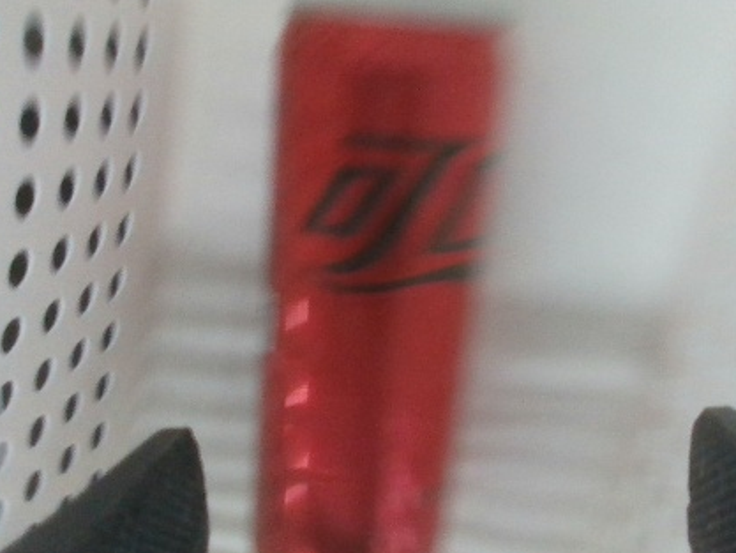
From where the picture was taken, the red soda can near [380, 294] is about 195 mm away.
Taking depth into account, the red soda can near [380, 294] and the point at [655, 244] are 94 mm apart.
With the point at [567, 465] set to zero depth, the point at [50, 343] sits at -45 mm.
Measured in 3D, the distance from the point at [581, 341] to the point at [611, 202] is 44 mm.
